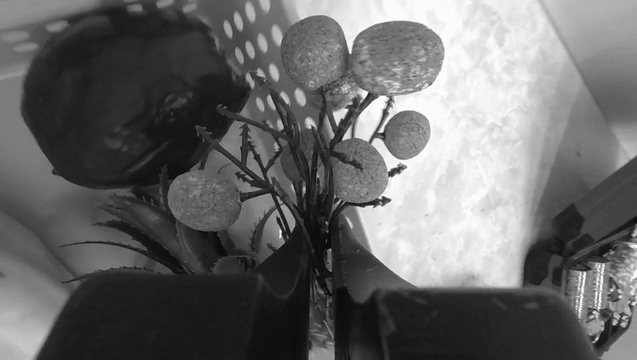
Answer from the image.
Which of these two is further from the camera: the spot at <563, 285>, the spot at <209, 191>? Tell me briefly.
The more distant is the spot at <563, 285>.
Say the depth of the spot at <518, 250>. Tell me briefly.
I'd say 0.448 meters.
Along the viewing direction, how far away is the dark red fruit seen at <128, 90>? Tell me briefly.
Approximately 0.113 meters.
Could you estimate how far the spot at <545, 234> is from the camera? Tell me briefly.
The depth is 0.489 meters.
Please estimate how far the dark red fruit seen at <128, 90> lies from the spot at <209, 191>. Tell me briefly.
0.045 meters or so.
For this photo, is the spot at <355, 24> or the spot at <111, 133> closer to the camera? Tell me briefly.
The spot at <111, 133> is nearer.
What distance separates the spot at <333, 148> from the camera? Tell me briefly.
Estimated at 0.122 meters.
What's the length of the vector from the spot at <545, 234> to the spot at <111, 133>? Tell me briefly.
I get 0.566 meters.
